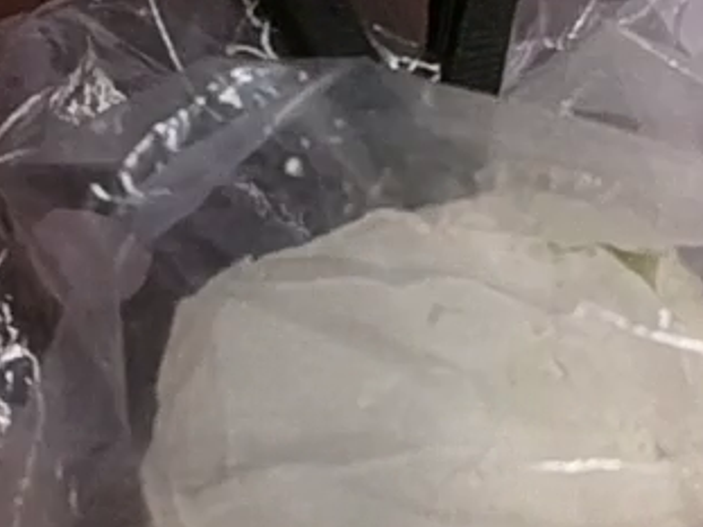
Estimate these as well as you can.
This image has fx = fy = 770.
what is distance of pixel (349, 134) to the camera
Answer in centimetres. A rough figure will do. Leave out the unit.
12
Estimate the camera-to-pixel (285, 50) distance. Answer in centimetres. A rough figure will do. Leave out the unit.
12
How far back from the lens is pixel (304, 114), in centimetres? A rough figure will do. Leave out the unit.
12
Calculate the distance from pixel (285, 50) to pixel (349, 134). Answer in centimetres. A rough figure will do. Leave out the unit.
2
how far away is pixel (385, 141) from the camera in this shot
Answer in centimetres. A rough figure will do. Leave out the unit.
12
